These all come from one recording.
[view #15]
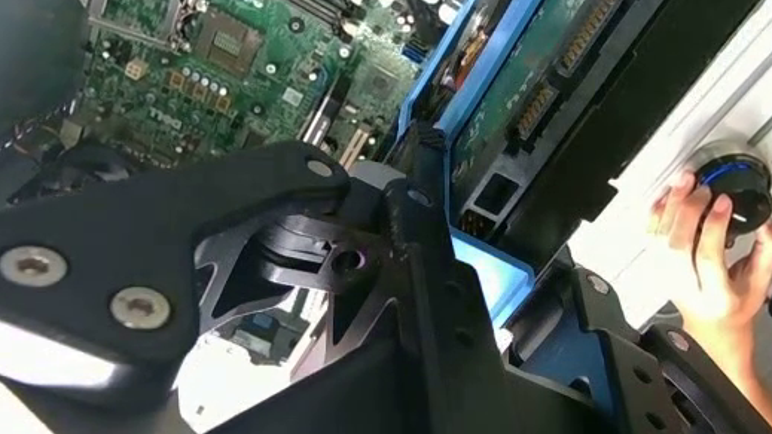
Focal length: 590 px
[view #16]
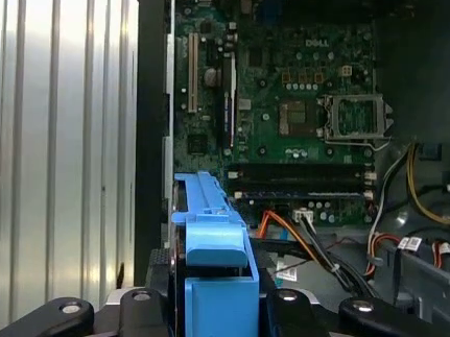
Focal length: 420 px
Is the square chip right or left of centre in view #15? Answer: left
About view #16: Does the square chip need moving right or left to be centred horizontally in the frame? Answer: left
